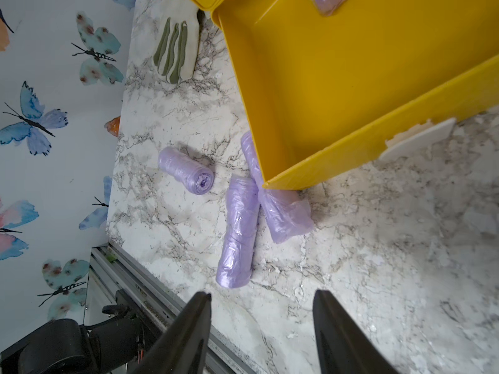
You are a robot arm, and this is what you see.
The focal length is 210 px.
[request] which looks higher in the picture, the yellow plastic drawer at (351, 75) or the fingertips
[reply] the yellow plastic drawer at (351, 75)
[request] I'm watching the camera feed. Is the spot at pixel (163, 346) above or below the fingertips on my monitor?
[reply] below
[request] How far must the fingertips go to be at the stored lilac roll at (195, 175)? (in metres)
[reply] about 0.191 m
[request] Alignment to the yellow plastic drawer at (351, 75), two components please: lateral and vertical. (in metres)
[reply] 0.079 m to the right, then 0.086 m up
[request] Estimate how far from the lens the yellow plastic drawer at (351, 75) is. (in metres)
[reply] about 0.178 m
